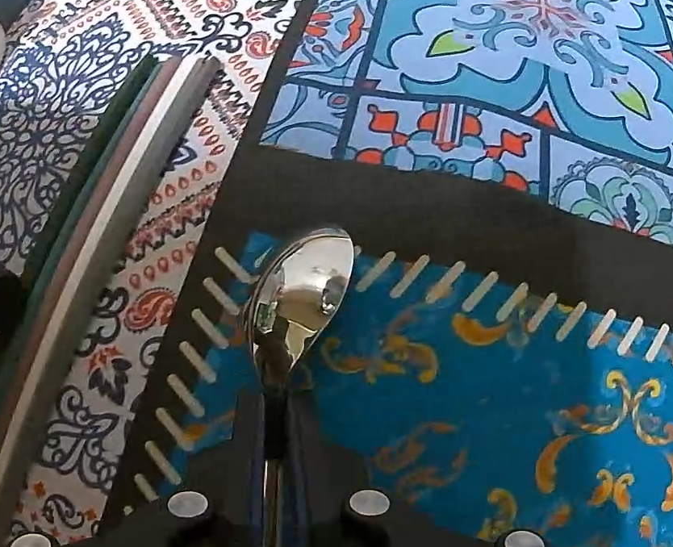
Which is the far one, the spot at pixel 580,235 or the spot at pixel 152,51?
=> The spot at pixel 152,51.
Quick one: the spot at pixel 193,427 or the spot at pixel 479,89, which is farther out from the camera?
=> The spot at pixel 479,89.
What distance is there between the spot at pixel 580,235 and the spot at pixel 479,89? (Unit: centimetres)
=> Approximately 6.1 centimeters.
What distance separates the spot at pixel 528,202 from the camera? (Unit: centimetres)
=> Approximately 14.6 centimeters.
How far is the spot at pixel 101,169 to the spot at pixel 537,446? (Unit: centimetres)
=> Approximately 16.5 centimeters.
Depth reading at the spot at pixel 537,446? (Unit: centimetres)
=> Approximately 12.1 centimeters.
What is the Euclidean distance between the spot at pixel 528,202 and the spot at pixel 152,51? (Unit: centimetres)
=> Approximately 15.7 centimeters.
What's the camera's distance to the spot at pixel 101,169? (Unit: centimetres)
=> Approximately 15.9 centimeters.
